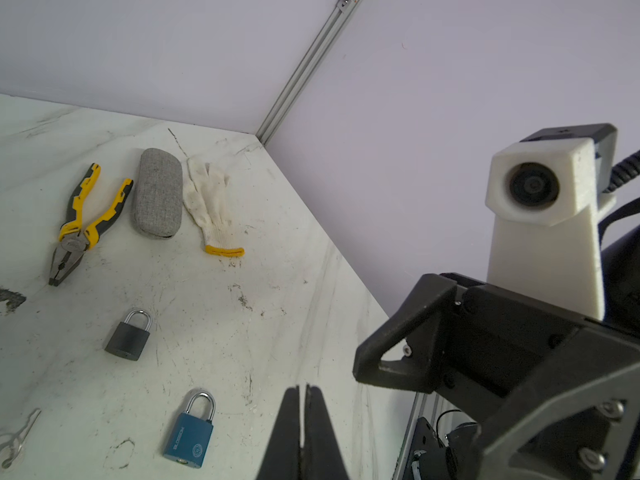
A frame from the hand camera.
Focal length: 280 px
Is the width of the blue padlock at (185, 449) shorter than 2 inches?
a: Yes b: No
a
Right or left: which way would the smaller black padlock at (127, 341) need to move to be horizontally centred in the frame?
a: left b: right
b
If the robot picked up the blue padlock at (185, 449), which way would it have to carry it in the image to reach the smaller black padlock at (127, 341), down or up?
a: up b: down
a
